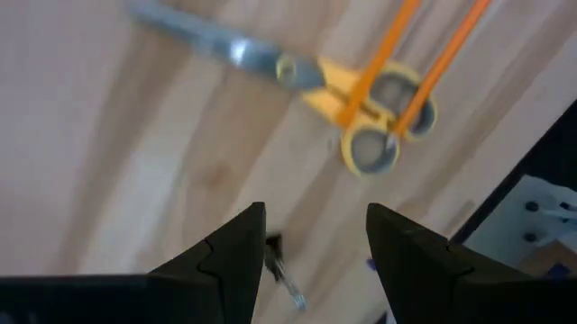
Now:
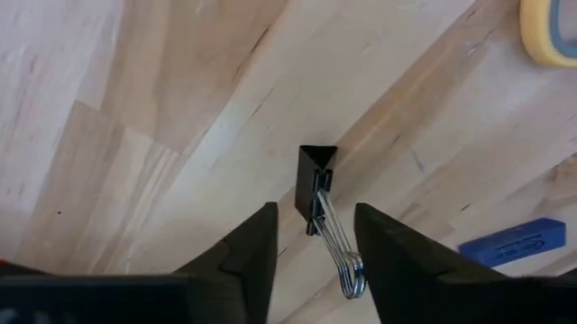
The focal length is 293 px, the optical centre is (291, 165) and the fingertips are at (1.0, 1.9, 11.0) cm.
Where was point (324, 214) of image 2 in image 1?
[280, 270]
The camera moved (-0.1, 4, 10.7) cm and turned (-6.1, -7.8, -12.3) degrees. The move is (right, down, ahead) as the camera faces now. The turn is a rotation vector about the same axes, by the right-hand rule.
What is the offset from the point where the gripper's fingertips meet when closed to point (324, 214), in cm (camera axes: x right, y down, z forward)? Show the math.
In image 1: (280, 270)
Lens distortion: small, but the shift is too small to rely on once the turn is undone
Depth: about 11.3 cm
Right of the camera = (x - centre x) * depth / focal length = (324 - 291) * 11.3 / 293 = 1.3 cm
Down from the camera = (y - centre y) * depth / focal length = (214 - 165) * 11.3 / 293 = 1.9 cm
From the fingertips = (right, down, depth) - fingertips = (1.3, 1.9, 11.3) - (1.0, 1.9, 11.0) = (0.3, 0.0, 0.3) cm
Between the fingers? yes
